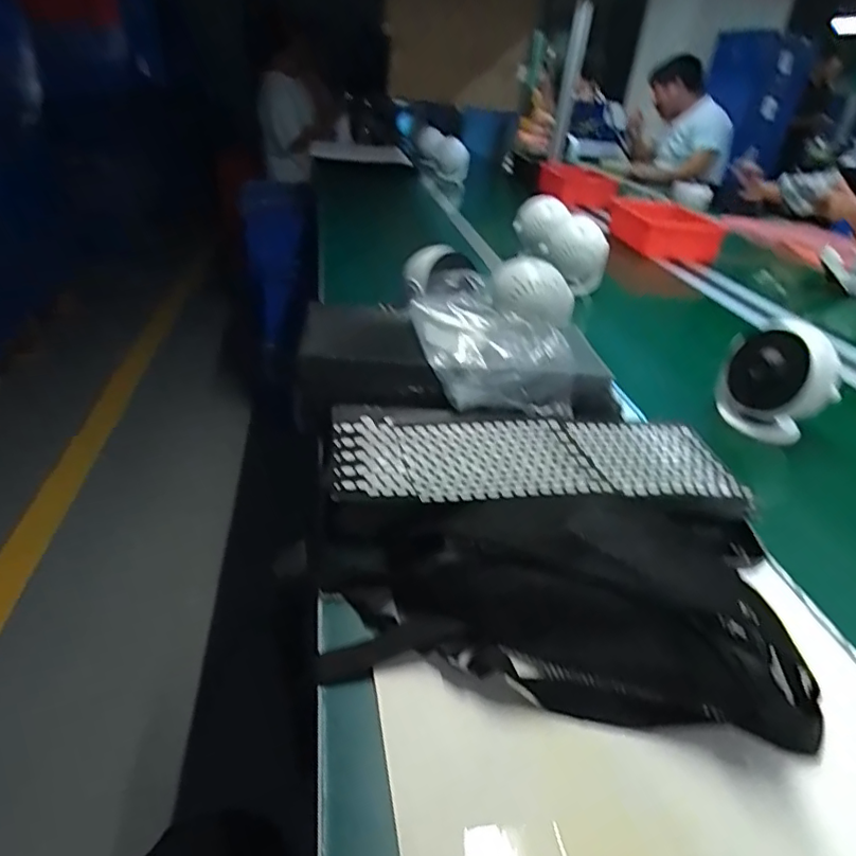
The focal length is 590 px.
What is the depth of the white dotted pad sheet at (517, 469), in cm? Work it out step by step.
Edge pixels: (331, 469), (748, 488)
Physical size: about 38.4 cm
Size in the image = sqrt((748 - 331)^2 + (488 - 469)^2) = 417 px
Distance = focal length * physical size / size in the image = 590 * 38.4 / 417 = 54.3 cm
